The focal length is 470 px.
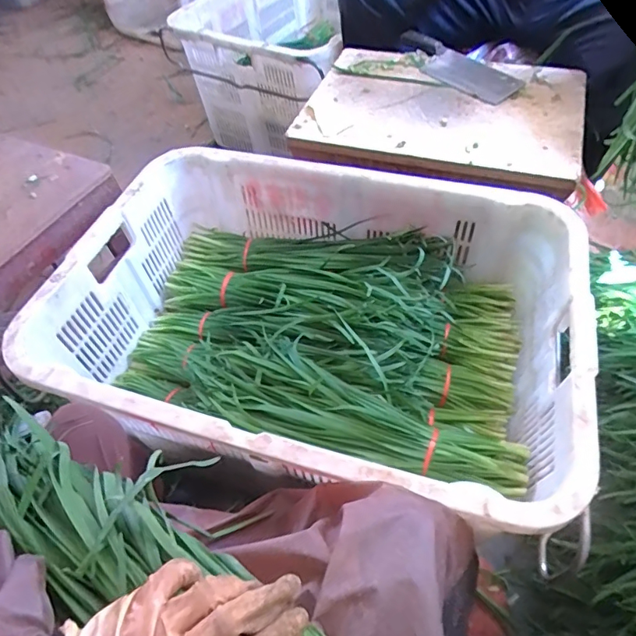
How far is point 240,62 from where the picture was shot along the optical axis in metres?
1.117

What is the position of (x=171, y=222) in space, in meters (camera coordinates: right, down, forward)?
(-0.262, -0.170, 0.844)

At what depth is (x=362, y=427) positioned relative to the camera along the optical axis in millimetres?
601

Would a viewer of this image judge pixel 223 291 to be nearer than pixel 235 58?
Yes

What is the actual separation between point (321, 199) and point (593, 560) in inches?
25.05

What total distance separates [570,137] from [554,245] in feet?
0.623

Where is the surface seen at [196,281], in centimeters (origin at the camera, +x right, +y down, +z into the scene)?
(-21.4, -6.4, 83.2)

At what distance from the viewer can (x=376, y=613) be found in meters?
0.342

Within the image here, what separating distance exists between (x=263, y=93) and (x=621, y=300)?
36.12 inches

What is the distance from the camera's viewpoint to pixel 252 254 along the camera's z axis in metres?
0.863

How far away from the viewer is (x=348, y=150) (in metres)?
0.766

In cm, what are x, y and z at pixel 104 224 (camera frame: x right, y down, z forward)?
(-31.0, -13.6, 68.7)

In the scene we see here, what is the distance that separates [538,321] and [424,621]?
1.511 feet

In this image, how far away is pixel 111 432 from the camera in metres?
0.458

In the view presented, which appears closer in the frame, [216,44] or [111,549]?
[111,549]

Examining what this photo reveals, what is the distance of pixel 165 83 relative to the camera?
1.530 meters

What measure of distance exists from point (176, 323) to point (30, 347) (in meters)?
0.258

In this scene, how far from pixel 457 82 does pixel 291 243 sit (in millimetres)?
421

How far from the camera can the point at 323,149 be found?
0.789 m

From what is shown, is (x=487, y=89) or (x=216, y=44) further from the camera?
(x=216, y=44)

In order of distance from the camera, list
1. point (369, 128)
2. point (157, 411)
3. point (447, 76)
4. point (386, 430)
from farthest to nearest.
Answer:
point (447, 76), point (369, 128), point (386, 430), point (157, 411)

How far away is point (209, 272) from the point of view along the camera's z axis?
845 millimetres

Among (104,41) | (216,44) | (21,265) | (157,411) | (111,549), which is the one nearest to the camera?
(111,549)
